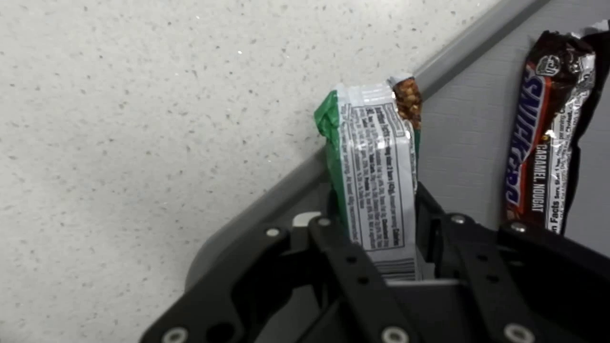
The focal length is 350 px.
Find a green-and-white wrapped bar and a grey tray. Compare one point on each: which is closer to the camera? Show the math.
Green-and-white wrapped bar: at (371, 137), depth ~ 14.4 cm
Grey tray: at (451, 157), depth ~ 21.2 cm
Compare the depths: 14.4 < 21.2
Closer: green-and-white wrapped bar
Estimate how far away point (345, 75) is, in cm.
19.9
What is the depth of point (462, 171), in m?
0.214
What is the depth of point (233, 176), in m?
0.210
